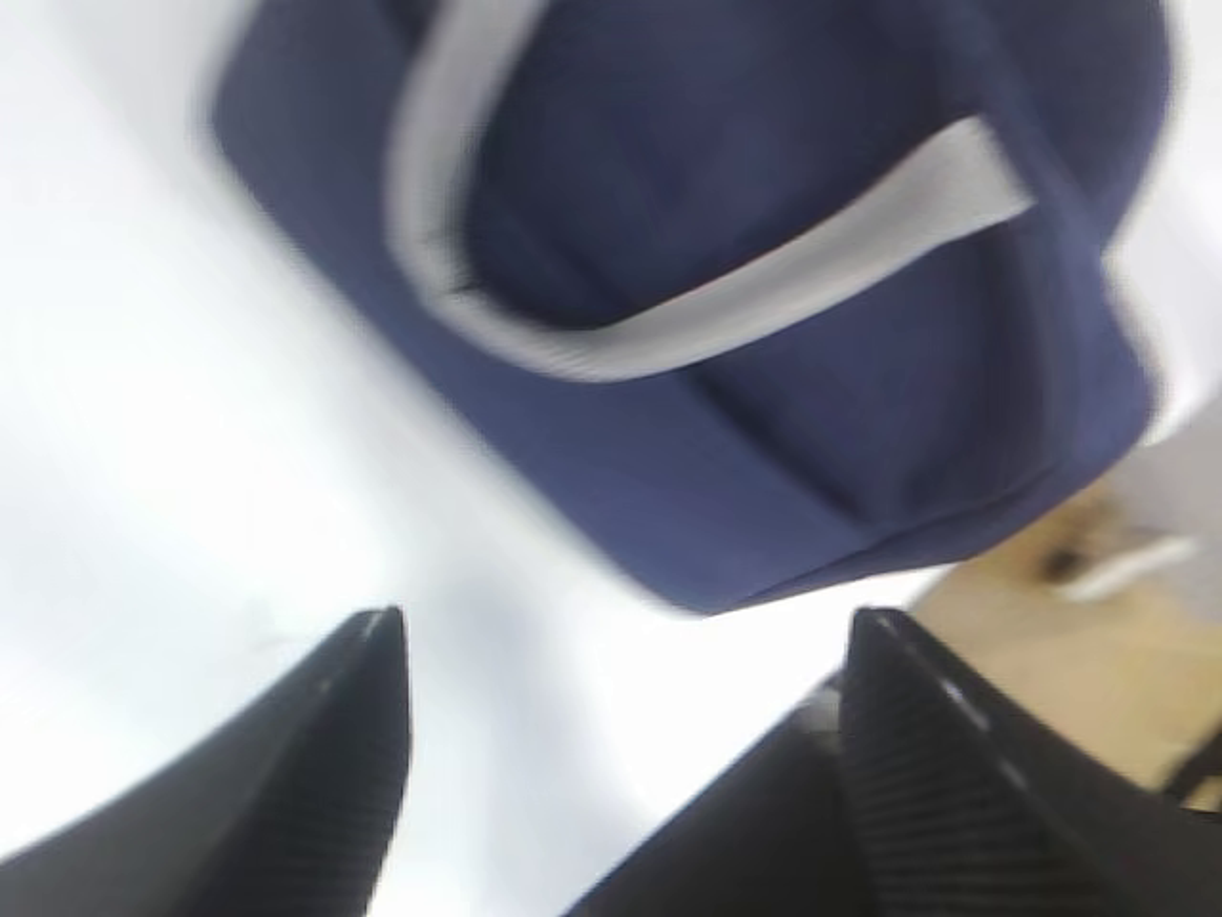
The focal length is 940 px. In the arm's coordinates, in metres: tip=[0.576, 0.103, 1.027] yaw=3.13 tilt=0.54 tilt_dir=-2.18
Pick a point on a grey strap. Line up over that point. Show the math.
Grey strap: pixel (957, 186)
Spot straight below the gripper: (411, 556)
Error right in the image: about 0.086 m
Error up in the image: about 0.086 m
Image right, in the arm's axes = (cos(yaw), sin(yaw)) = (cos(3.13), sin(3.13)) = (-1.000, 0.012)
Image up, in the arm's axes = (-sin(yaw), cos(yaw)) = (-0.012, -1.000)
Move = error right * image right + error up * image up = 0.086 * (-1.000, 0.012) + 0.086 * (-0.012, -1.000) = (-0.087, -0.085) m
Target = tip + move = (0.576, 0.103) + (-0.087, -0.085) = (0.489, 0.018) m
Length of the move = sqrt((-0.087)^2 + (-0.085)^2) = 0.122 m
Lined up to begin with (within 0.02 m)? 0.122 >= 0.02, so no
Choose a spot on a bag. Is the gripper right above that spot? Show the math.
Bag: pixel (749, 266)
Spot straight below the gripper: (411, 556)
Error right in the image: about 0.056 m
Error up in the image: about 0.076 m
Image right, in the arm's axes = (cos(yaw), sin(yaw)) = (cos(3.13), sin(3.13)) = (-1.000, 0.012)
Image up, in the arm's axes = (-sin(yaw), cos(yaw)) = (-0.012, -1.000)
Move = error right * image right + error up * image up = 0.056 * (-1.000, 0.012) + 0.076 * (-0.012, -1.000) = (-0.057, -0.075) m
Target = tip + move = (0.576, 0.103) + (-0.057, -0.075) = (0.519, 0.028) m
Length of the move = sqrt((-0.057)^2 + (-0.075)^2) = 0.094 m
Lined up (within 0.02 m)? 0.094 >= 0.02, so no
